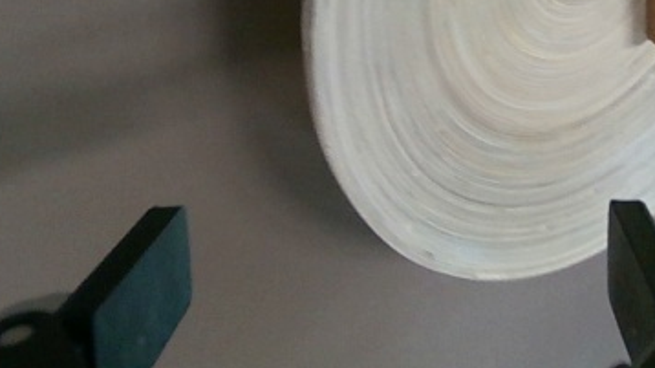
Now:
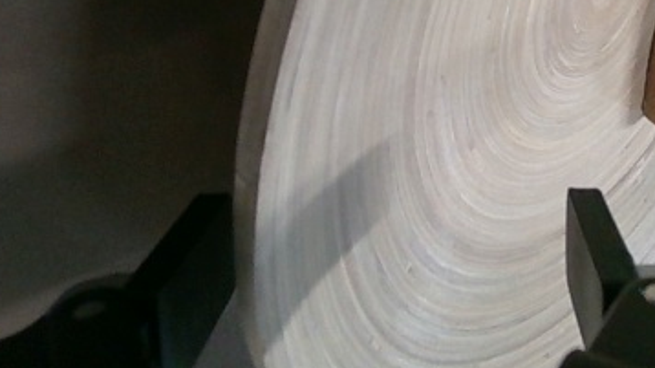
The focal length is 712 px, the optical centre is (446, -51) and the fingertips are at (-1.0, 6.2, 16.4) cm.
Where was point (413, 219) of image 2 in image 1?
[439, 96]
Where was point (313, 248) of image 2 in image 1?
[358, 97]
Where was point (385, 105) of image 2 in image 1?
[405, 15]
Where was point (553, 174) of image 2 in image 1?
[564, 80]
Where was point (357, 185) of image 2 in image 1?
[389, 66]
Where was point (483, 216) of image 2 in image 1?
[501, 104]
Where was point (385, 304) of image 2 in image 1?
[421, 149]
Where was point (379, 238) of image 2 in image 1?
[412, 104]
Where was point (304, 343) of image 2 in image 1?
[358, 154]
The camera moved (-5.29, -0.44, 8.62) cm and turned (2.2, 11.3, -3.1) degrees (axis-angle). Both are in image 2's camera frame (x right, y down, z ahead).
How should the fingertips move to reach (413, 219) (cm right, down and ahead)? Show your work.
In image 1: (439, 96)
Lens distortion: small
Corrected for the turn = (439, 96) rotated by (-2.2, -11.3, 3.1) degrees = (287, 124)
Shift in x = 287 - 413 = -126 px
Pixels from centre = 287 - 446 = -159 px
Depth = (focal length * move right - pixels from centre * move ahead) / shift = (712 * (-5.29) - (-159) * 8.62) / (-126) = (-3766.48 - (-1370.58)) / (-126) = -2395.9 / (-126) = 19.0 cm
Right of the camera = (x - centre x) * depth / focal length = (413 - 446) * 19.0 / 712 = -0.9 cm
Down from the camera = (y - centre y) * depth / focal length = (219 - (-51)) * 19.0 / 712 = 7.2 cm
Offset = (right, down, depth) - fingertips = (-0.9, 7.2, 19.0) - (-1.0, 6.2, 16.4) = (0.1, 1.0, 2.6) cm
If I closed now, would that point be between the fingertips? no
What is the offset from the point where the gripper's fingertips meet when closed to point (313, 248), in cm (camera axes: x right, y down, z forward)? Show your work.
In image 1: (358, 97)
Lens distortion: small
Corrected for the turn = (358, 97) rotated by (-2.2, -11.3, 3.1) degrees = (199, 124)
Shift in y = 124 - 248 = -124 px
Pixels from centre = 124 - (-51) = 175 px
Depth = (focal length * move down - pixels from centre * move ahead) / shift = (712 * (-0.44) - 175 * 8.62) / (-124) = (-313.28 - 1508.5) / (-124) = -1821.78 / (-124) = 14.7 cm
Right of the camera = (x - centre x) * depth / focal length = (313 - 446) * 14.7 / 712 = -2.7 cm
Down from the camera = (y - centre y) * depth / focal length = (248 - (-51)) * 14.7 / 712 = 6.2 cm
Offset = (right, down, depth) - fingertips = (-2.7, 6.2, 14.7) - (-1.0, 6.2, 16.4) = (-1.7, 0.0, -1.7) cm
If I closed now, would that point be between the fingertips? yes
